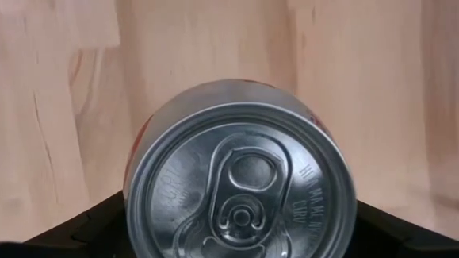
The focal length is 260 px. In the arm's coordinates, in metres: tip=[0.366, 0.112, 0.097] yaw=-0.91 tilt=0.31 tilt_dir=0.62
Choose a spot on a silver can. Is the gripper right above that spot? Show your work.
Silver can: at (239, 186)
Spot straight below the gripper: (228, 188)
Error right in the picture ≈ -0.001 m
Error up in the picture ≈ 0.008 m
Picture right, in the arm's axes = (cos(yaw), sin(yaw)) = (cos(-0.91), sin(-0.91)) = (0.614, -0.790)
Picture up, in the arm's axes = (-sin(yaw), cos(yaw)) = (0.790, 0.614)
Move = error right * picture right + error up * picture up = -0.001 * (0.614, -0.790) + 0.008 * (0.790, 0.614) = (0.006, 0.006) m
Target = tip + move = (0.366, 0.112) + (0.006, 0.006) = (0.372, 0.118) m
Length of the move = sqrt(0.006^2 + 0.006^2) = 0.008 m
Lined up (within 0.02 m)? 0.008 < 0.02, so yes
